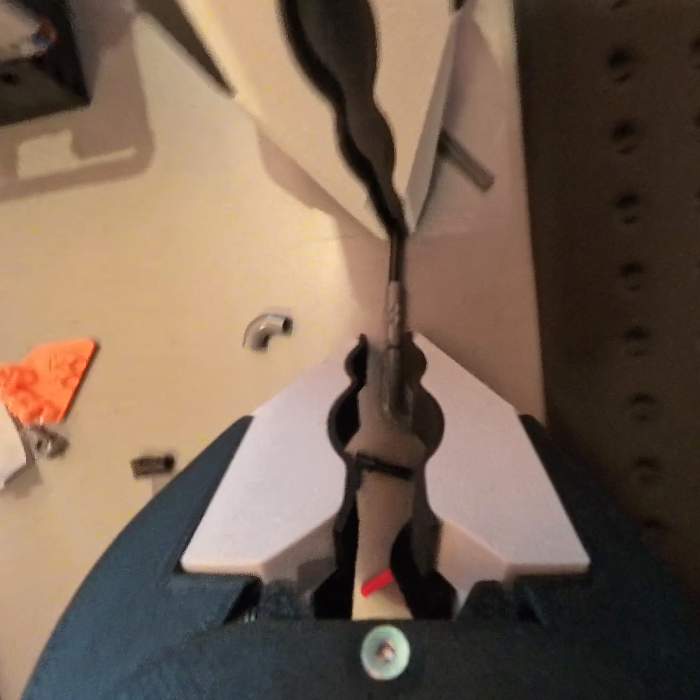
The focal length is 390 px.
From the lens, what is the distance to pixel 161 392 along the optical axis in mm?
175

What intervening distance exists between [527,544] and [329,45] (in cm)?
17.9

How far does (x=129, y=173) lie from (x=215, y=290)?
58 mm

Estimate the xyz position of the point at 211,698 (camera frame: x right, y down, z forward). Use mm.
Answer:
(-16, 40, 44)

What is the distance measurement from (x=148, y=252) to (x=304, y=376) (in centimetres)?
10.5

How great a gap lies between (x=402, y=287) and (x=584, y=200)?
6.8 centimetres

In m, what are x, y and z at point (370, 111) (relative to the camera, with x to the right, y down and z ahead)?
(0.009, -0.089, 0.156)

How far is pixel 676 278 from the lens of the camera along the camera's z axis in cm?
11.8

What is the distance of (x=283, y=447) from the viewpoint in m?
0.09

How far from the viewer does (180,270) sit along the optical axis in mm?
172

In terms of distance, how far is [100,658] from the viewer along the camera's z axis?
53 mm

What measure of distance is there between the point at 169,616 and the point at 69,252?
0.562 feet

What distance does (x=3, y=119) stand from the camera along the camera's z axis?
0.18 m

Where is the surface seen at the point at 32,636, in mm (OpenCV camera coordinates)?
(-145, 134, 189)

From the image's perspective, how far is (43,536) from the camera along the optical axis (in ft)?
0.61

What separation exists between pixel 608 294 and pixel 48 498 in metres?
0.24

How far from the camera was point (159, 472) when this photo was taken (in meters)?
0.17

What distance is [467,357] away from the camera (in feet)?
0.49

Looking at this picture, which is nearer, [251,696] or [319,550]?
[251,696]
